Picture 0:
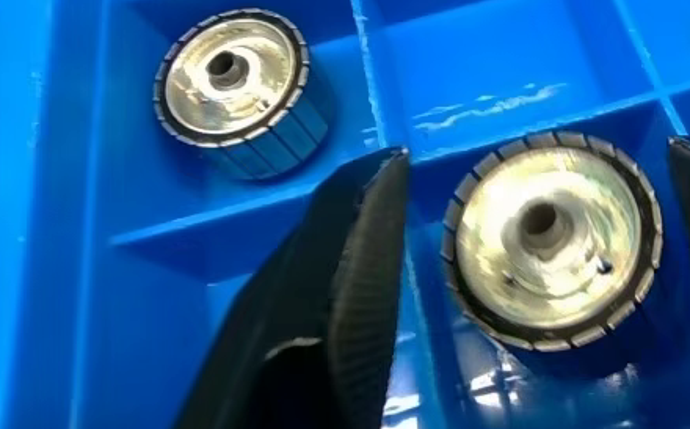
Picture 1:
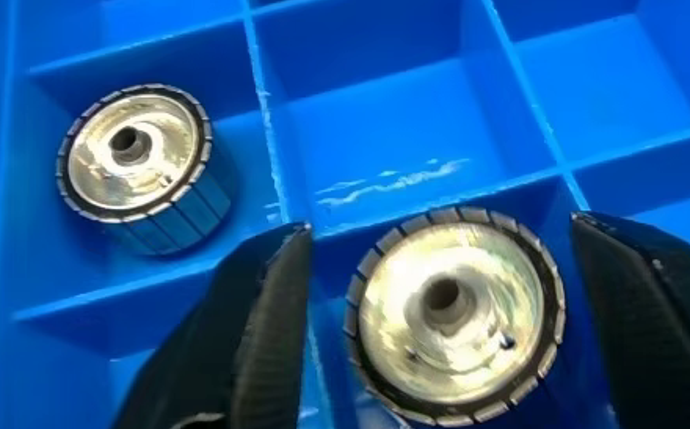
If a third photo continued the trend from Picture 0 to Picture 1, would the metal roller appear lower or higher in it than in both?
lower
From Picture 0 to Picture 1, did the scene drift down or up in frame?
down
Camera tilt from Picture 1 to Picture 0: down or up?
down
